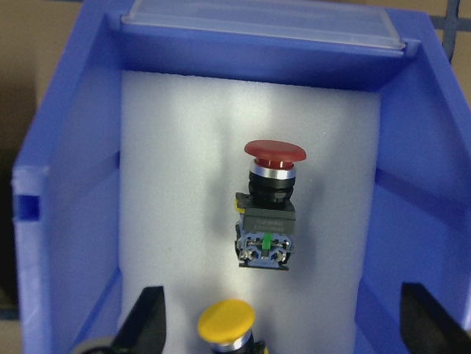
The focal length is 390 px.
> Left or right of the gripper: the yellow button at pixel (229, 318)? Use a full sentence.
The yellow button at pixel (229, 318) is positioned to the gripper's left.
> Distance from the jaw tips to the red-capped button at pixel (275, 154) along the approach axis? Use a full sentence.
Along where the gripper points, the separation between its tips and the red-capped button at pixel (275, 154) is 69 mm.
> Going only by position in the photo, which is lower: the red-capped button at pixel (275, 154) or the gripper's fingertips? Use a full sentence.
The gripper's fingertips are lower in the photo.
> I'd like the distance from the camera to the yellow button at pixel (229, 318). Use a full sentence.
The yellow button at pixel (229, 318) appears at a camera distance of 257 mm.
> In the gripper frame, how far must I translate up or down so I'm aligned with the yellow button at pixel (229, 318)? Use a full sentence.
To bring the jaws onto the yellow button at pixel (229, 318) vertically in the wrist view, the gripper should travel 62 mm down.
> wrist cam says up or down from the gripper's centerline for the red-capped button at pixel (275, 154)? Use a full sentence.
Judging by the wrist camera, the tool tip reaches alignment with the red-capped button at pixel (275, 154) by moving up.
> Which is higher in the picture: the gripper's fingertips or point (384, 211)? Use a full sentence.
Point (384, 211) is higher in the picture.
